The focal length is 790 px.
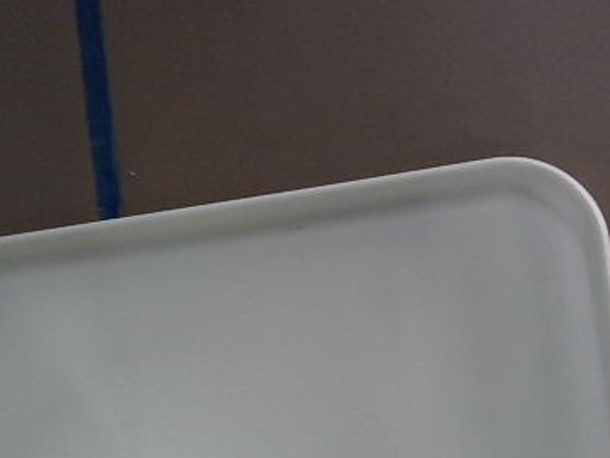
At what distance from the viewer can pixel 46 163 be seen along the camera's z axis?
31.7cm

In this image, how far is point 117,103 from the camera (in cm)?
31.5

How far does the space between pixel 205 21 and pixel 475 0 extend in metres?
0.104

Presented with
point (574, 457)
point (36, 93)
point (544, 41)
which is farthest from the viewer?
point (36, 93)

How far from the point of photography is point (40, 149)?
0.318 meters

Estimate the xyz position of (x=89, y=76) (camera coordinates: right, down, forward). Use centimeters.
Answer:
(-8.4, -6.0, 31.9)

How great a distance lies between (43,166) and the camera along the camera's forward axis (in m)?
0.317

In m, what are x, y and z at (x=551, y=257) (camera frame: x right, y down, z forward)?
(0.088, 0.010, 0.278)

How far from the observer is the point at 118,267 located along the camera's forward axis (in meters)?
0.305

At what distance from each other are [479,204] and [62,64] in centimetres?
17.2

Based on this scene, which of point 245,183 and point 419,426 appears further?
point 245,183

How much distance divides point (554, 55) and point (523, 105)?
2.2 centimetres

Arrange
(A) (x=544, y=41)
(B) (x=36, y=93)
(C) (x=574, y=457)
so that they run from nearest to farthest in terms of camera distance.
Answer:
(C) (x=574, y=457), (A) (x=544, y=41), (B) (x=36, y=93)

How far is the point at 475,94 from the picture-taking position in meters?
0.292

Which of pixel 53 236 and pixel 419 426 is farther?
pixel 53 236

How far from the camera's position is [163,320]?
0.299 meters

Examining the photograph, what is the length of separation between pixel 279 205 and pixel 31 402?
120mm

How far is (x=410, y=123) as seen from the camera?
0.295 metres

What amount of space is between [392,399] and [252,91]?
5.02 inches

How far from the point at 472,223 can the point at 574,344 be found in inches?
2.21

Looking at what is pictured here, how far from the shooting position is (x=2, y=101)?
324 mm

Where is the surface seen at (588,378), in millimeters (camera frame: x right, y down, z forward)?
(100, 53, 271)

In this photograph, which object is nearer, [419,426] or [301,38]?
[419,426]
